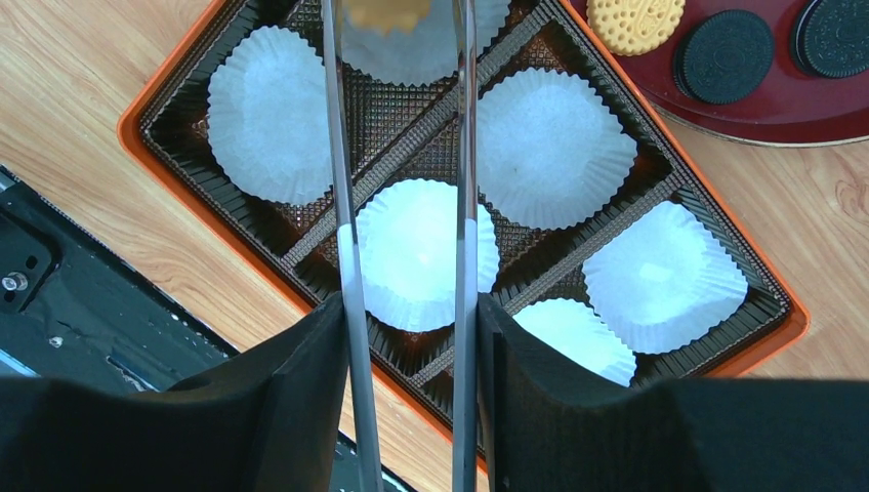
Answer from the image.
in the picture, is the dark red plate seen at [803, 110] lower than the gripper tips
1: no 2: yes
1
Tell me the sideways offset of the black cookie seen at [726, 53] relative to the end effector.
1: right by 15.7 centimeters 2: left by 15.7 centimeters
1
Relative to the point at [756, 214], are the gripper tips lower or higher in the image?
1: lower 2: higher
1
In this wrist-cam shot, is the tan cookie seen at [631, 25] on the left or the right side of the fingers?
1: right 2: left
1
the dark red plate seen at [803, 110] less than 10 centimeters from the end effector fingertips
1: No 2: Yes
1
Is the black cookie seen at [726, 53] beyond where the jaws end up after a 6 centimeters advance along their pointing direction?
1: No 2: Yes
2
